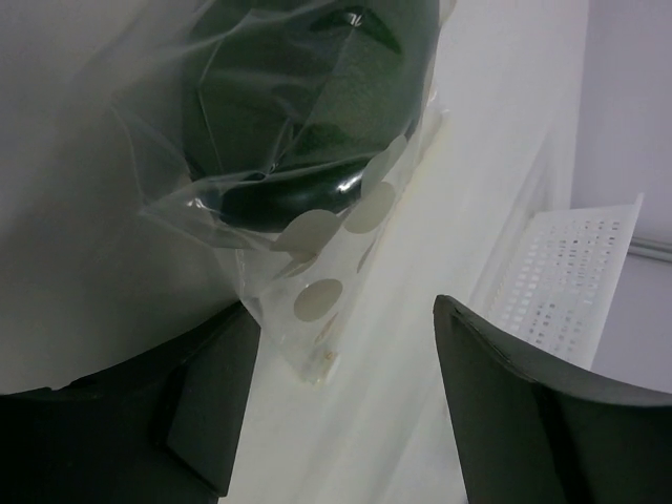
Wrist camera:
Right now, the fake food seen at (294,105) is 9 centimeters from the gripper tips.
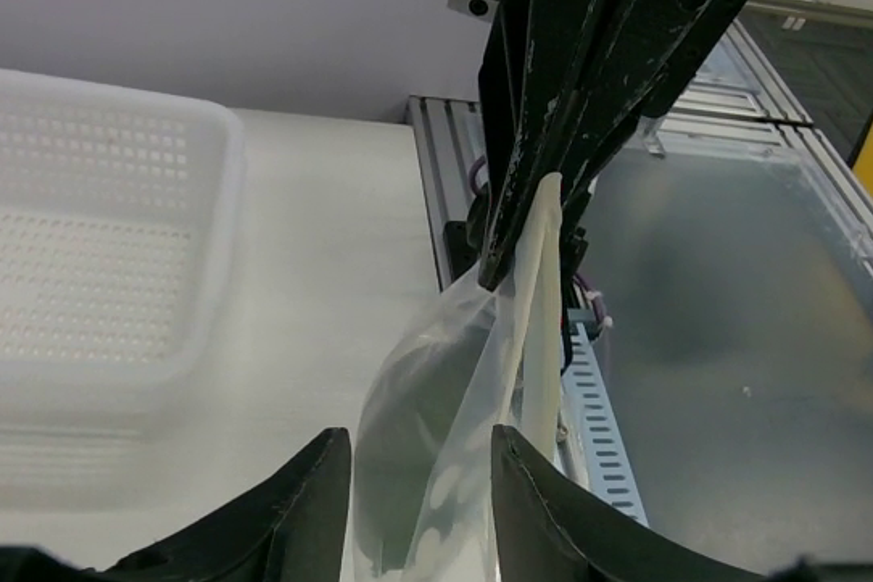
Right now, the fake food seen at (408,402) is 6 centimeters from the gripper tips.
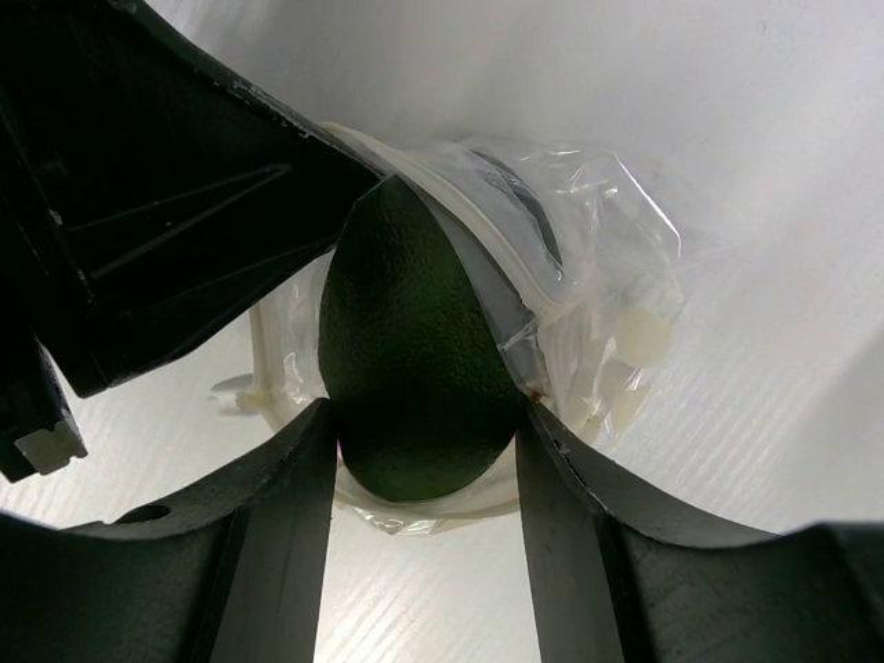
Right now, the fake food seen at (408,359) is 4 centimeters from the gripper tips.
